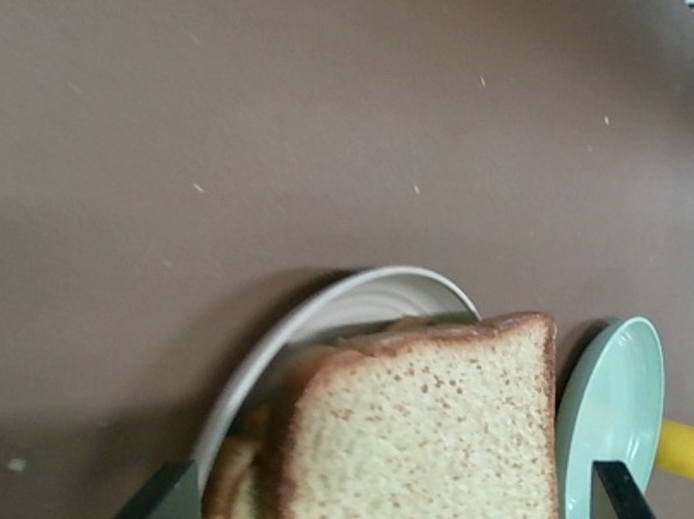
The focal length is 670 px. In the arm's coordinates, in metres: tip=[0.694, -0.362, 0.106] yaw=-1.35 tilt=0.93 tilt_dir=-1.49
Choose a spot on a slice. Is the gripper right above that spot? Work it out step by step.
Slice: at (412, 437)
Where the gripper would land: (153, 369)
Gap right in the picture ~ 0.077 m
Gap up in the picture ~ -0.045 m
Picture right, in the arm's axes = (cos(yaw), sin(yaw)) = (cos(-1.35), sin(-1.35)) = (0.219, -0.976)
Picture up, in the arm's axes = (-sin(yaw), cos(yaw)) = (0.976, 0.219)
Move = gap right * picture right + gap up * picture up = 0.077 * (0.219, -0.976) + (-0.045) * (0.976, 0.219) = (-0.027, -0.085) m
Goal = tip + move = (0.694, -0.362) + (-0.027, -0.085) = (0.667, -0.447) m
Distance to move = sqrt((-0.027)**2 + (-0.085)**2) = 0.089 m
Lined up (within 0.02 m)? 0.089 >= 0.02, so no
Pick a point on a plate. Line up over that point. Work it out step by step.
Plate: at (610, 408)
Where the gripper would land: (153, 369)
Gap right in the picture ~ 0.391 m
Gap up in the picture ~ -0.176 m
Picture right, in the arm's axes = (cos(yaw), sin(yaw)) = (cos(-1.35), sin(-1.35)) = (0.219, -0.976)
Picture up, in the arm's axes = (-sin(yaw), cos(yaw)) = (0.976, 0.219)
Move = gap right * picture right + gap up * picture up = 0.391 * (0.219, -0.976) + (-0.176) * (0.976, 0.219) = (-0.086, -0.420) m
Goal = tip + move = (0.694, -0.362) + (-0.086, -0.420) = (0.608, -0.782) m
Distance to move = sqrt((-0.086)**2 + (-0.420)**2) = 0.429 m
Lined up before moving (within 0.02 m)? 0.429 >= 0.02, so no
